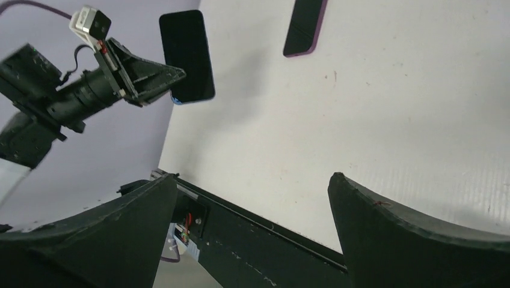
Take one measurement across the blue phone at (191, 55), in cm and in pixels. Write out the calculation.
Actual span ≈ 7.0 cm
Edges: (164, 60), (208, 53)
Apparent span = √((208 - 164)² + (60 - 53)²) = 45 px
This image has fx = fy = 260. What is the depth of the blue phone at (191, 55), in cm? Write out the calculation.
Depth = focal length · actual span / apparent span = 260 · 7.0 / 45 = 40.4 cm
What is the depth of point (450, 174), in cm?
24.5
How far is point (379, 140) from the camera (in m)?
0.305
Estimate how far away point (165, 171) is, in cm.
80.1
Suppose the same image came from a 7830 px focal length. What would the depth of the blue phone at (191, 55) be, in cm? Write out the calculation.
Depth = focal length · actual span / apparent span = 7830 · 7.0 / 45 = 1218.0 cm
